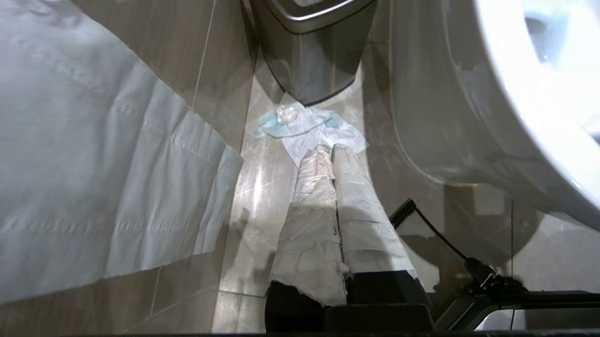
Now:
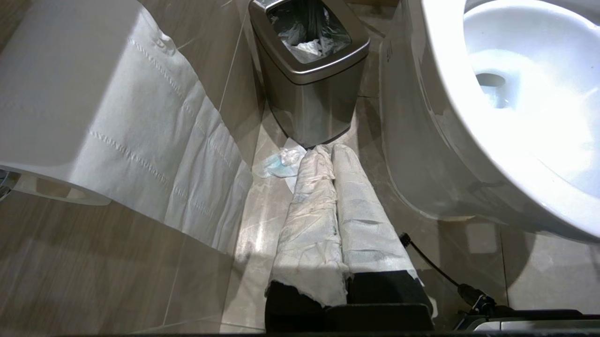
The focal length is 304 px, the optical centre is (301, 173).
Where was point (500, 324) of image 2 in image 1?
[513, 314]
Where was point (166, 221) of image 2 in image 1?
[108, 274]
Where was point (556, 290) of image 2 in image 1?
[563, 258]
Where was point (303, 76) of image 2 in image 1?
[301, 24]
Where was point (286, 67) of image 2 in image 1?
[280, 11]
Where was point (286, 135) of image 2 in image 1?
[282, 90]
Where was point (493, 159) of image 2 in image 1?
[542, 147]
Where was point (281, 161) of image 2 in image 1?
[277, 119]
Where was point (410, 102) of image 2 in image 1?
[430, 55]
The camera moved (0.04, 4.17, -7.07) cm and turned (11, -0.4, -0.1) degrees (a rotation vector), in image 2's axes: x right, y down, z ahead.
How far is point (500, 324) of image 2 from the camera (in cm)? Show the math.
In image 1: (513, 314)
Lens distortion: small
With the camera's turn undone = (513, 314) rotated by (-11, 0.4, 0.1) degrees = (542, 394)
Parallax in y = 394 - 324 = 70 px
Pixels from centre = 394 - 173 = 221 px
Depth = (focal length · move down - pixels from centre · move ahead) / parallax = (304 · 4.17 - 221 · (-7.07)) / 70 = (1267.68 - (-1562.47)) / 70 = 2830.15 / 70 = 40.4 cm
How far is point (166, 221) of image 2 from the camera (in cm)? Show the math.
In image 1: (108, 274)
Lens distortion: small
With the camera's turn undone = (108, 274) rotated by (-11, 0.4, 0.1) degrees = (94, 343)
Parallax in y = 343 - 221 = 122 px
Pixels from centre = 343 - 173 = 170 px
Depth = (focal length · move down - pixels from centre · move ahead) / parallax = (304 · 4.17 - 170 · (-7.07)) / 122 = (1267.68 - (-1201.9)) / 122 = 2469.58 / 122 = 20.2 cm
